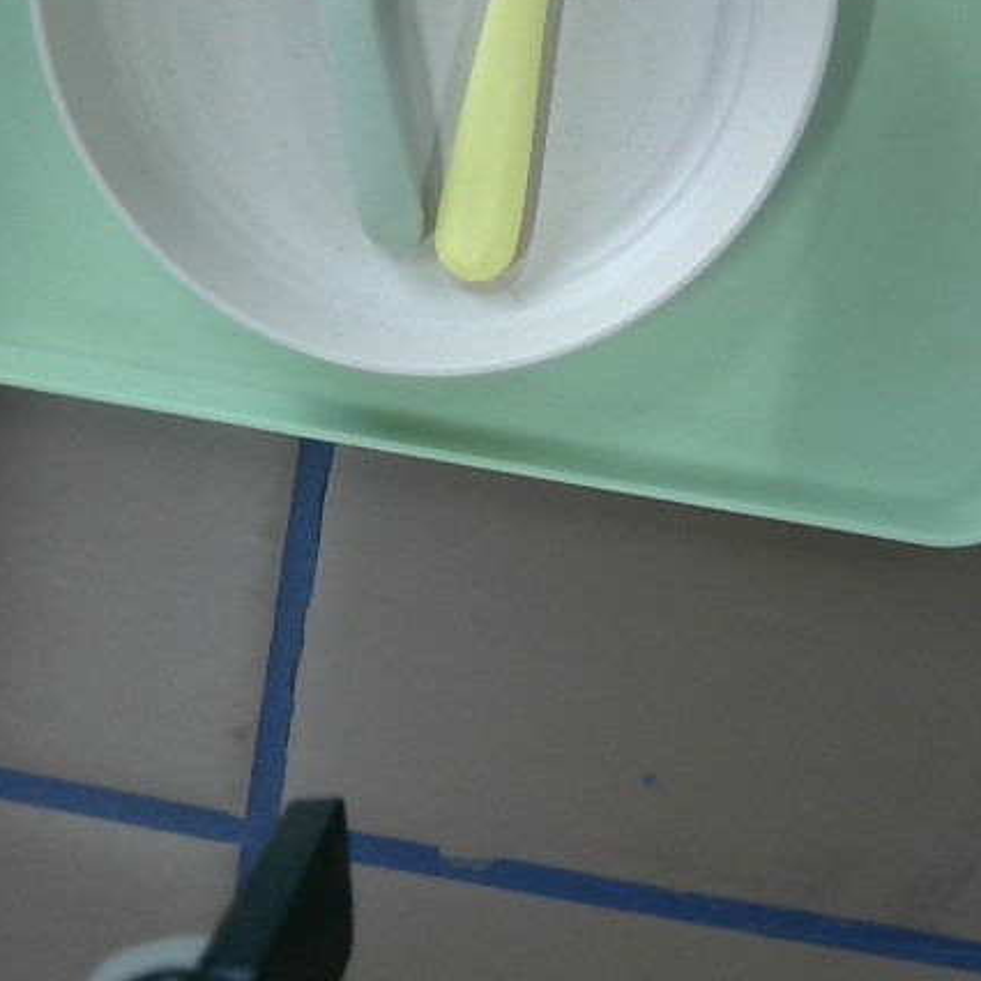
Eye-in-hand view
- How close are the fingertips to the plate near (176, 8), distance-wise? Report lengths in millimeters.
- 240 millimeters
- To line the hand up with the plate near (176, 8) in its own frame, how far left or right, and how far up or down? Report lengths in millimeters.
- 122 millimeters to the left, 156 millimeters up
